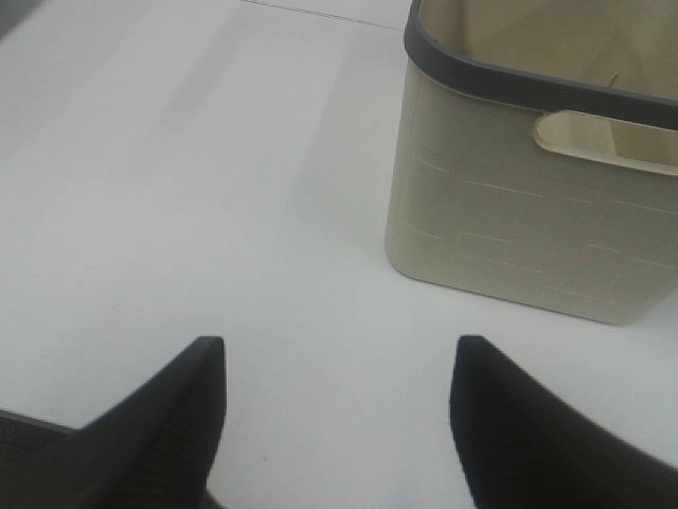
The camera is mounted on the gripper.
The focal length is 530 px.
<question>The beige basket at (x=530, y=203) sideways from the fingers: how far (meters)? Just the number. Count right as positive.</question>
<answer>+0.117</answer>
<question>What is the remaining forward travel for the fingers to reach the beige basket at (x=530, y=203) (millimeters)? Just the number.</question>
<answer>199</answer>
